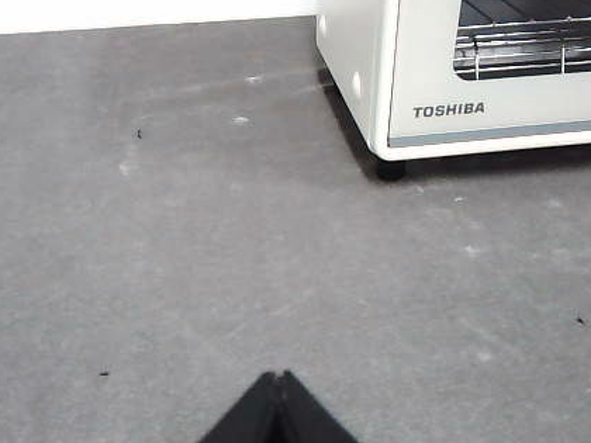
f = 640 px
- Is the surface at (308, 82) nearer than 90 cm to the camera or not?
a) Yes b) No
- a) Yes
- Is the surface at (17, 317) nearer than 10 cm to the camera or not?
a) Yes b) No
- b) No
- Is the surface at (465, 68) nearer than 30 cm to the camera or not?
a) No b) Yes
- a) No
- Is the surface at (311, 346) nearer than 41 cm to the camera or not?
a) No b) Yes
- b) Yes
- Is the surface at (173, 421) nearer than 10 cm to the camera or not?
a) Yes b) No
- b) No
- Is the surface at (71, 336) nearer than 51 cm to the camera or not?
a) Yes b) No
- a) Yes
